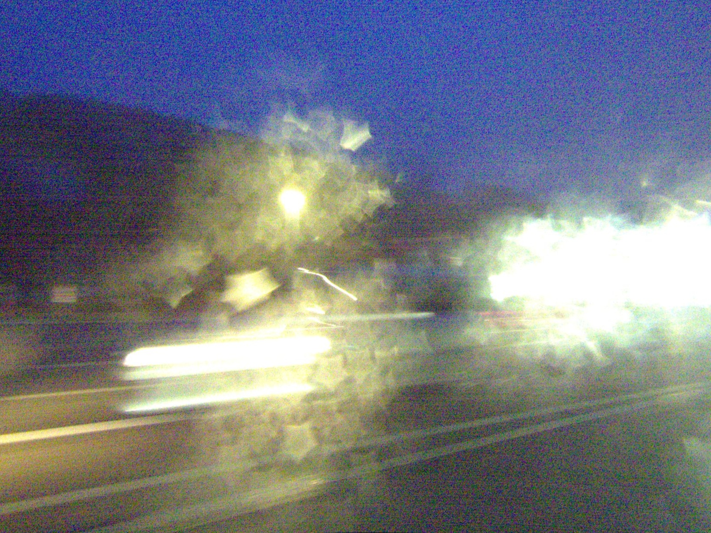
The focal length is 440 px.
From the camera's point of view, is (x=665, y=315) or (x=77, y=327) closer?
(x=77, y=327)

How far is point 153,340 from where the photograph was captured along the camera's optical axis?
25.6 ft

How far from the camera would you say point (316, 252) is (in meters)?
51.3

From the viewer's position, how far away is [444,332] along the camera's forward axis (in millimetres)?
4812

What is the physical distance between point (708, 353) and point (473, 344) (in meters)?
5.34

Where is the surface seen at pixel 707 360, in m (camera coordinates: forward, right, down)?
(6.93, 5.78, 1.49)

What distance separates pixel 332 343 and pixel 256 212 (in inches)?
1289

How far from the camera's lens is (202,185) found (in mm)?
36373

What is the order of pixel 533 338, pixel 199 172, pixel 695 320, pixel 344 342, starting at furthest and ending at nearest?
pixel 199 172 > pixel 695 320 > pixel 533 338 > pixel 344 342

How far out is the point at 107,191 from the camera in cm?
4697

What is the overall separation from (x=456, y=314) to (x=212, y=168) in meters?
34.3

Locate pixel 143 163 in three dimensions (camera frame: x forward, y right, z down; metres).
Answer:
(45.34, -21.39, -10.06)

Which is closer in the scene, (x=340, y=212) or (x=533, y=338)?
(x=533, y=338)

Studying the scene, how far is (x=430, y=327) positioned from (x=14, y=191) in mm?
85864

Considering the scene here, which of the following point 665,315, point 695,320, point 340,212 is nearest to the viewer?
point 695,320

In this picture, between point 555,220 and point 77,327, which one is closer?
point 77,327

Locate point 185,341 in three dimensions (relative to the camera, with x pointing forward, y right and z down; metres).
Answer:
(7.99, -3.04, 1.30)

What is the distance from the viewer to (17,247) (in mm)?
68773

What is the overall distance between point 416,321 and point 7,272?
81082mm

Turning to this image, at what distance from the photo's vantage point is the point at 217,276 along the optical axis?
4107 centimetres

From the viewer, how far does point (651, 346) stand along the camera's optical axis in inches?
321

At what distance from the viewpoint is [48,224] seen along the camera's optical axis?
71.1m

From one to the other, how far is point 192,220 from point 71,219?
15093 millimetres
